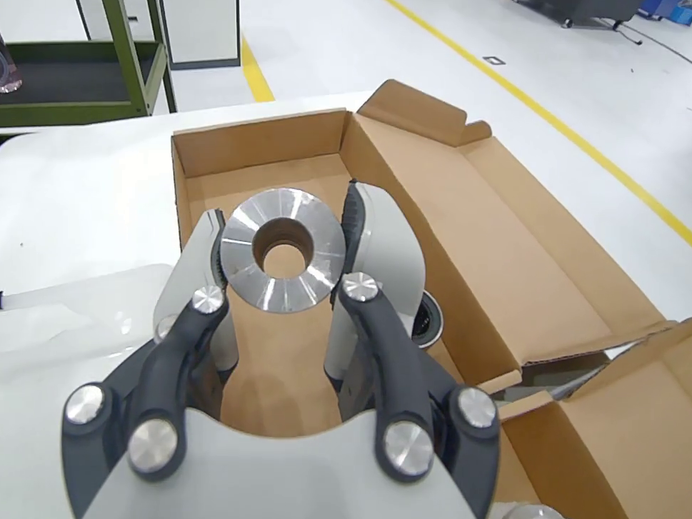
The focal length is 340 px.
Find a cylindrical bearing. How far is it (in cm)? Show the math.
Position in the image: (248, 245)
Endpoints: (276, 188), (288, 312)
Span in the image = sqrt((288 - 276)^2 + (312 - 188)^2) = 125 px
True span: about 4.0 cm
Distance = focal length * true span / span in the image = 340 * 4.0 / 125 = 10.9 cm
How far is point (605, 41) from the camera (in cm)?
262.5
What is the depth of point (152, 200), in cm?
40.3
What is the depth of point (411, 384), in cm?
6.8
